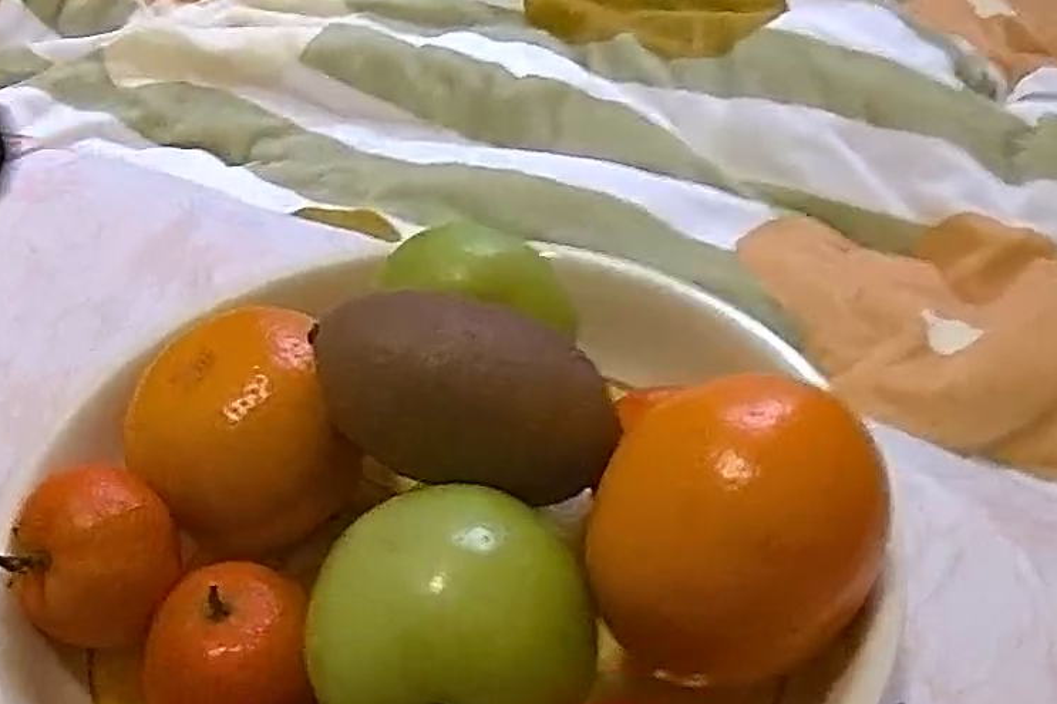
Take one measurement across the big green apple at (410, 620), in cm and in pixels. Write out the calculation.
Actual span ~ 5.5 cm
Opposite edges: (307, 605), (597, 647)
Apparent span = sqrt((597 - 307)**2 + (647 - 605)**2) = 293 px
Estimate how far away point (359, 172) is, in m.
0.728
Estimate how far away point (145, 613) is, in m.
0.202
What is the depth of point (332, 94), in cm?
78.6
